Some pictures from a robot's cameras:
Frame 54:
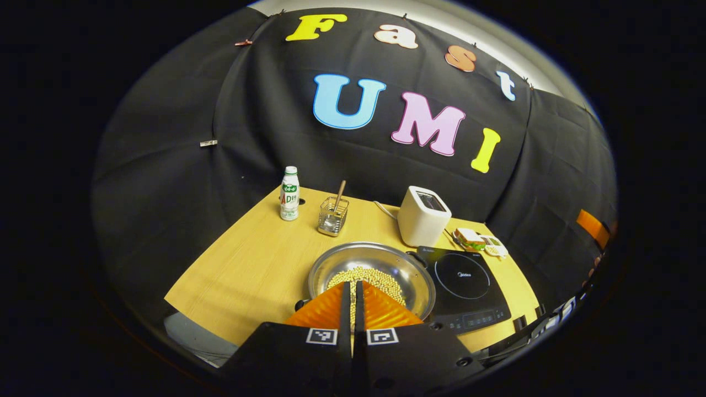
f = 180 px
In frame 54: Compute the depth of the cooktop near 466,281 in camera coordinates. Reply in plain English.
Maybe 368 mm.

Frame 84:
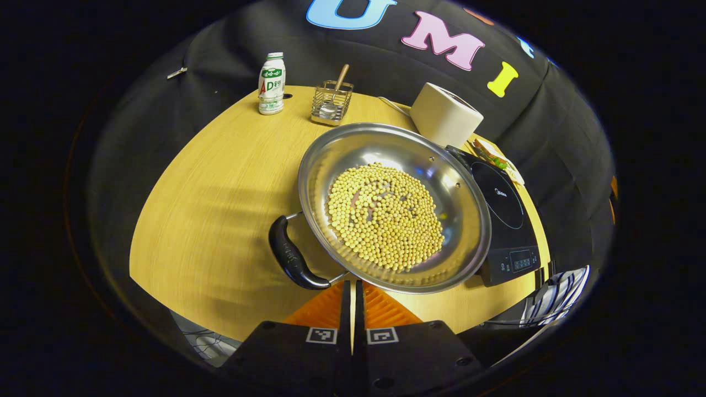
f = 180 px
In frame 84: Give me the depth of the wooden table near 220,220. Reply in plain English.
193 mm.

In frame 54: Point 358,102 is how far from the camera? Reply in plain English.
Approximately 684 mm.

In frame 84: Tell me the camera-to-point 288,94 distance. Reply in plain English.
Its depth is about 451 mm.

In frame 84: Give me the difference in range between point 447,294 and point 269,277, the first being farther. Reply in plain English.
30 mm, approximately.

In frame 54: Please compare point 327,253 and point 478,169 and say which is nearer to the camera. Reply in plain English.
Point 327,253 is nearer the lens.

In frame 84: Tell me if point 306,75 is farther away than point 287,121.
Yes.

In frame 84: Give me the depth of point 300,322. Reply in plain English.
That's 76 mm.

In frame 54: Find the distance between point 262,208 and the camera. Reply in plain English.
I'd estimate 613 mm.

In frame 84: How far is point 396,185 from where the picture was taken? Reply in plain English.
278 mm.

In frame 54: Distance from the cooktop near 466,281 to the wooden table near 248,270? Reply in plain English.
About 574 mm, straight-line.

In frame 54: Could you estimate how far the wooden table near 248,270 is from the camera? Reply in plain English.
349 mm from the camera.

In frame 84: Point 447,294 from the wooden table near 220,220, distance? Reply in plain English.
Best guess: 348 mm.

